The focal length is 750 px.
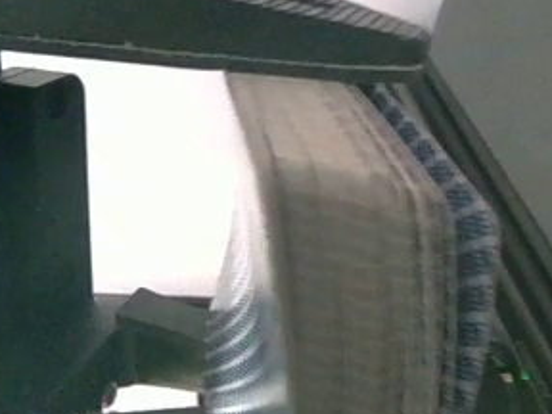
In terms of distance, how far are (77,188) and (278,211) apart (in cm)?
9.8

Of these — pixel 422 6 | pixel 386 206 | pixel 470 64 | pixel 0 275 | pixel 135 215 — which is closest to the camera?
pixel 386 206

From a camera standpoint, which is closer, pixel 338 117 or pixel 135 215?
pixel 338 117

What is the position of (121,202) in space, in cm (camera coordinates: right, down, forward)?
(-12.5, -0.4, 62.3)

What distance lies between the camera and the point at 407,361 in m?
0.072

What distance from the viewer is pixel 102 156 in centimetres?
59.5

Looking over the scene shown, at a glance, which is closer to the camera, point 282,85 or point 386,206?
point 386,206

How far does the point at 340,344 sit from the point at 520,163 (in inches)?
12.99

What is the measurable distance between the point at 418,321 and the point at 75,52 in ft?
0.188

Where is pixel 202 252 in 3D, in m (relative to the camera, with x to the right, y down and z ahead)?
(-0.064, 0.039, 0.667)

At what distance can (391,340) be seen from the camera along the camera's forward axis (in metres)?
0.072

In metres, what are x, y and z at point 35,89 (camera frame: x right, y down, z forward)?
(-0.043, -0.021, 0.137)

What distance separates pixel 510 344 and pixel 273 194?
310 millimetres

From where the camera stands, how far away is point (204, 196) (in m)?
0.631

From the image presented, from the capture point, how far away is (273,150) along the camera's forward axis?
0.074 meters

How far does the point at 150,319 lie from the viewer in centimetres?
16.1

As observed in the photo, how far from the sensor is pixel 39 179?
0.145 m

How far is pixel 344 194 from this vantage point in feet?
0.229

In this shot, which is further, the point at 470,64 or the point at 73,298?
the point at 470,64

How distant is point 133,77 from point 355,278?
0.509 metres

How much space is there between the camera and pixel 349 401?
0.073 metres

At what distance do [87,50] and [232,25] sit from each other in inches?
0.75

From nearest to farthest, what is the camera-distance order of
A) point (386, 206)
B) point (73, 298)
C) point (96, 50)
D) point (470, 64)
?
1. point (386, 206)
2. point (96, 50)
3. point (73, 298)
4. point (470, 64)
